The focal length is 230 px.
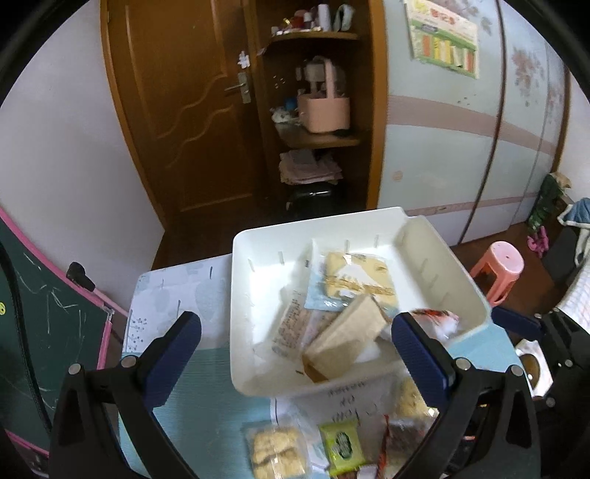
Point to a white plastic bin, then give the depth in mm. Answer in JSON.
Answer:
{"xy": [243, 295], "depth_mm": 314}

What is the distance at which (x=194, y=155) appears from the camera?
1.23 meters

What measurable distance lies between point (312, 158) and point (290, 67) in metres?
0.56

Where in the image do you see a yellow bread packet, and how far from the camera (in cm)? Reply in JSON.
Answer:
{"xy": [354, 276], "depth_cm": 32.2}

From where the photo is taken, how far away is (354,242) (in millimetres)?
402

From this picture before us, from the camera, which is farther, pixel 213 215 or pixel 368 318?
pixel 213 215

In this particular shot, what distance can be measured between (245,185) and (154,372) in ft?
4.86

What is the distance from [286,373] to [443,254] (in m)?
0.29

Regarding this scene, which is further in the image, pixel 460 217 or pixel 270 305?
pixel 460 217

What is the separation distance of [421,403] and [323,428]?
12.2 centimetres

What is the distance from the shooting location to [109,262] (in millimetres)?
863

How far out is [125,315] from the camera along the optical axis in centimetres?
55.1

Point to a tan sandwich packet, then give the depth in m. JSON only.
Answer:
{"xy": [343, 339], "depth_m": 0.252}

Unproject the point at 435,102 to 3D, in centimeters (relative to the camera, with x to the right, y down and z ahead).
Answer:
(54.8, -56.8, 60.8)

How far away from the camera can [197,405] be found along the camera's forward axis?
240mm

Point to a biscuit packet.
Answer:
(275, 450)

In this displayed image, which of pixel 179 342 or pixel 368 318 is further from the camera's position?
pixel 368 318

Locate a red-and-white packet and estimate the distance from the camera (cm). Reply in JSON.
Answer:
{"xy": [439, 322], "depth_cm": 21.6}

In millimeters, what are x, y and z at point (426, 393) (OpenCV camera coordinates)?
(52, 56, 64)

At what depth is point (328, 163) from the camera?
1.12 metres

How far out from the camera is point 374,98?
0.59m

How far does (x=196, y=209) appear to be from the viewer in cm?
149.0

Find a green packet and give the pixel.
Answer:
(341, 446)
